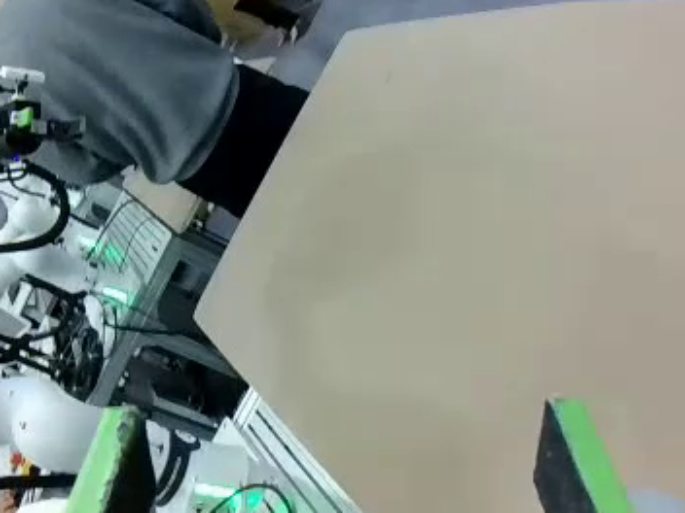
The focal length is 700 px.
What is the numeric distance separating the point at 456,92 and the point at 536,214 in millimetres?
270

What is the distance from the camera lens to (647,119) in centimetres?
58.9

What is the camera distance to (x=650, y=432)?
1.518 feet

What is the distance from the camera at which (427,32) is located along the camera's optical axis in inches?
39.21

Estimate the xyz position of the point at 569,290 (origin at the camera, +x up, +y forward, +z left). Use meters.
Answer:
(-0.030, 0.585, -0.195)

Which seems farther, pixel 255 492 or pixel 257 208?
pixel 257 208

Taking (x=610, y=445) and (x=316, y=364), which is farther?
(x=316, y=364)

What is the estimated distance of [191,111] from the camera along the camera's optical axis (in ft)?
5.059

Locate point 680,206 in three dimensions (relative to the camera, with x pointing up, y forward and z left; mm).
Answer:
(38, 524, -273)

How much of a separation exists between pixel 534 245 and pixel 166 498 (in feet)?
2.456

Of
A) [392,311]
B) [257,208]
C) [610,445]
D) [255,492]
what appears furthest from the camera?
[257,208]

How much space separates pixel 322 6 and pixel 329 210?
3.429m

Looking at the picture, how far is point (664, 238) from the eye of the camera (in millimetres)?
526

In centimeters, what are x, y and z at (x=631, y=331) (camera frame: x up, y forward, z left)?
(-5.9, 51.6, -22.5)

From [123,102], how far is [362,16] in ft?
7.613

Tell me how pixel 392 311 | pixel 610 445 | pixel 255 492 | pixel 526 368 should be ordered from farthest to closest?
1. pixel 255 492
2. pixel 392 311
3. pixel 526 368
4. pixel 610 445

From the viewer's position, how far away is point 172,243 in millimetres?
2028

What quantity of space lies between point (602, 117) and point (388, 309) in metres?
0.316

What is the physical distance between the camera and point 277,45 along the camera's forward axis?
3996 millimetres

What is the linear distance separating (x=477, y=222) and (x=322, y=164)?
0.418 metres

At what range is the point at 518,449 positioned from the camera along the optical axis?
555mm

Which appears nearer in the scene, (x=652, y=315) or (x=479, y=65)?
(x=652, y=315)

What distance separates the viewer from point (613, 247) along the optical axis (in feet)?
1.853
